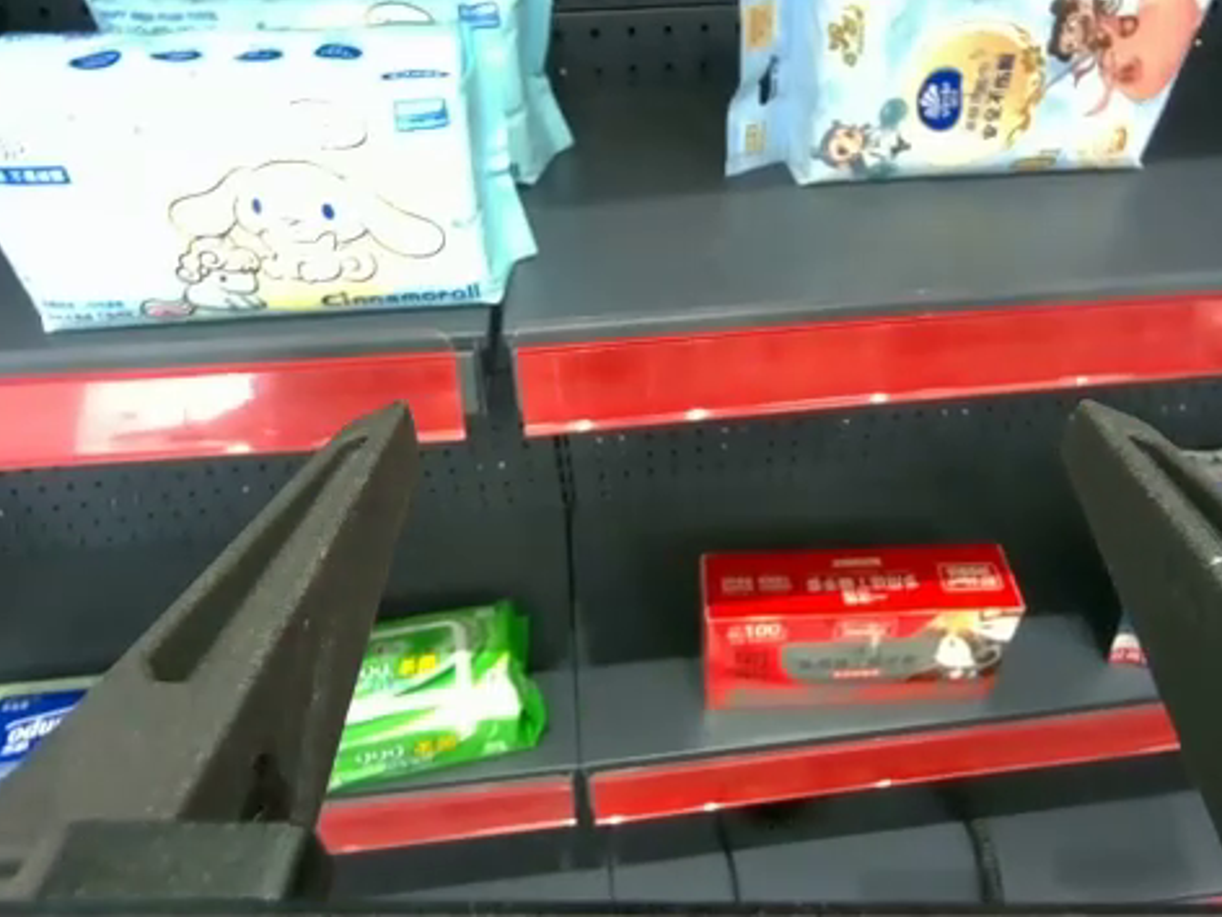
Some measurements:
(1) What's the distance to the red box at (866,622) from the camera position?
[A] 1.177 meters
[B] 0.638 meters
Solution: B
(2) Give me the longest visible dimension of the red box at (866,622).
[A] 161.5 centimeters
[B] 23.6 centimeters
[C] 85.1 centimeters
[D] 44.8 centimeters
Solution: B
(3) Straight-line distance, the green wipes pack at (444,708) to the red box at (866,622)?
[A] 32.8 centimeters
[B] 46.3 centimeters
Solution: A
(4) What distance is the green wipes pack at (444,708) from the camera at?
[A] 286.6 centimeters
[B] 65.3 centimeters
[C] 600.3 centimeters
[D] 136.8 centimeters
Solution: B
